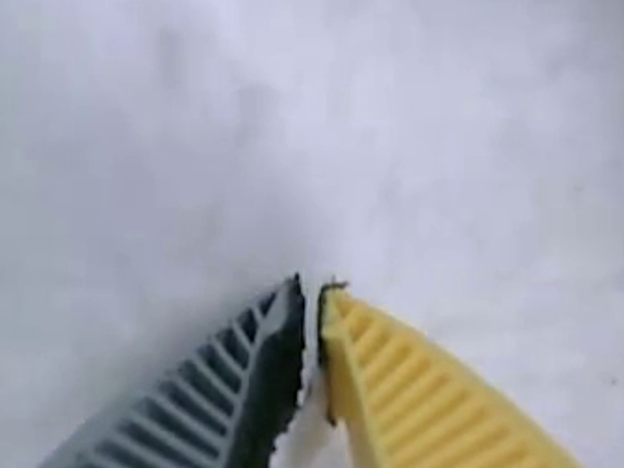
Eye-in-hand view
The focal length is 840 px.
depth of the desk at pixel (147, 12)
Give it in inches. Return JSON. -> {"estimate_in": 5.3}
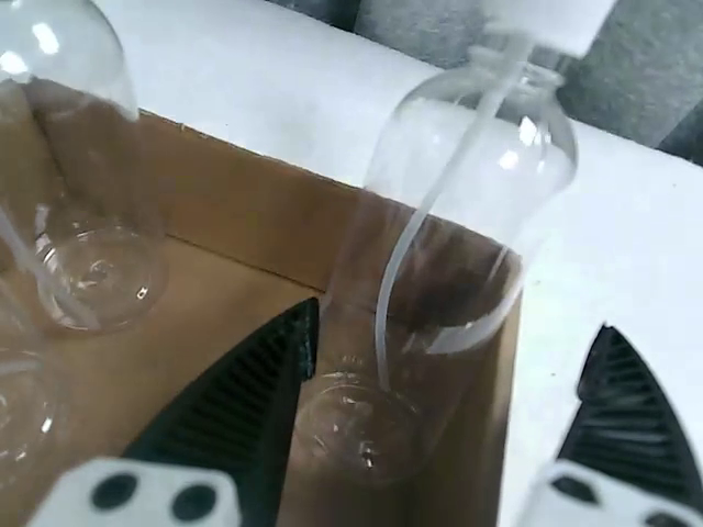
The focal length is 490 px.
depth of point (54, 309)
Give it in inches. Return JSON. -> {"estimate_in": 6.2}
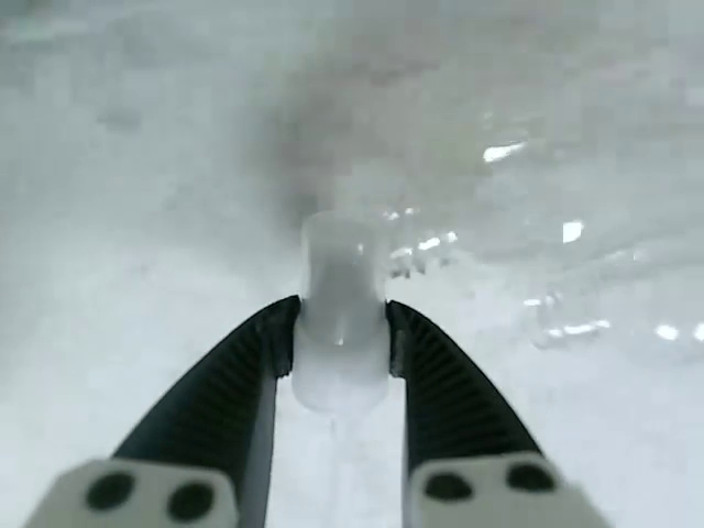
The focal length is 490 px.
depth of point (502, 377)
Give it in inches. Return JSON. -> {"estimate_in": 7.3}
